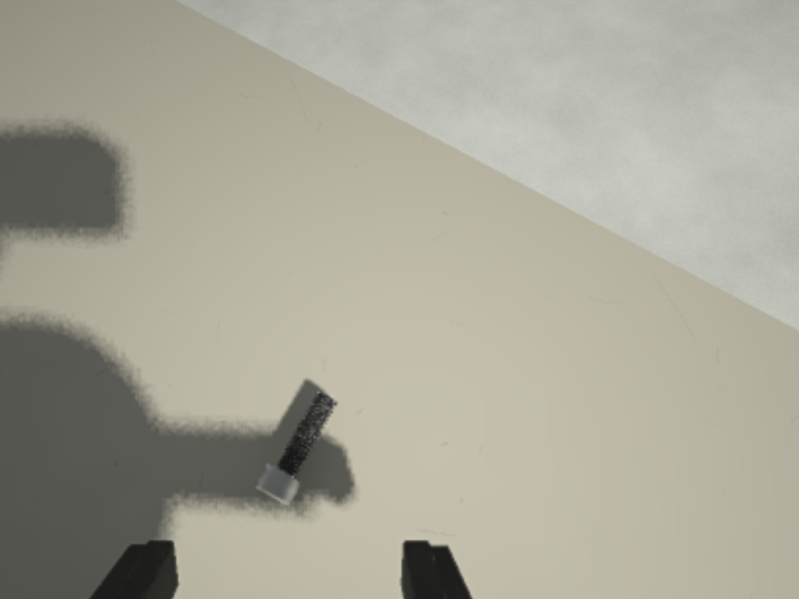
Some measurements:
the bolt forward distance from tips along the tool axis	0.04 m
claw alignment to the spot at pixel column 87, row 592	0.06 m to the left; 0.03 m down
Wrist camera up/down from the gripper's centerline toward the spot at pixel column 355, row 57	up
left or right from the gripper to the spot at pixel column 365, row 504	right
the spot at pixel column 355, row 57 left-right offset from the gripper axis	0.02 m to the right
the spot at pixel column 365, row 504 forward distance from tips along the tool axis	0.04 m
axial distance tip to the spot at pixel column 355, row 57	0.16 m
